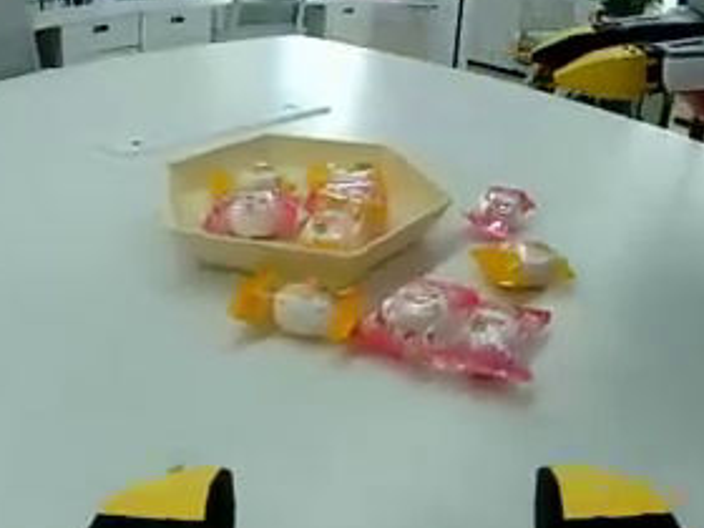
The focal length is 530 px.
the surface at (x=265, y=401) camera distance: 24 centimeters
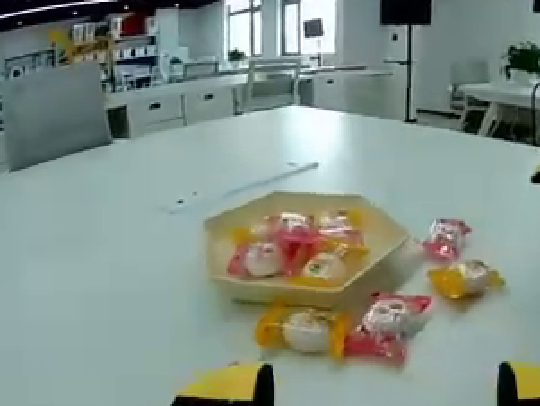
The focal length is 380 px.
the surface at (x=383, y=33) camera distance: 388 centimeters
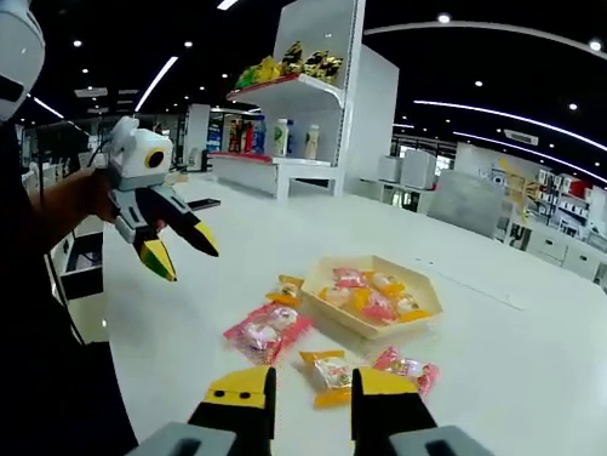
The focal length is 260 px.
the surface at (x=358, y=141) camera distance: 294 centimeters
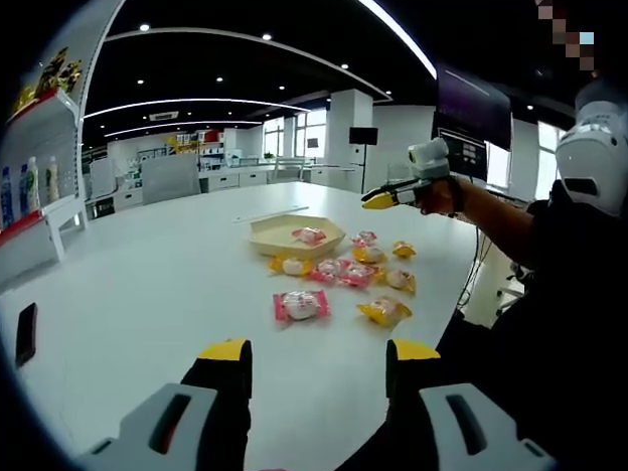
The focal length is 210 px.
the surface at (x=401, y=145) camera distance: 452 centimeters
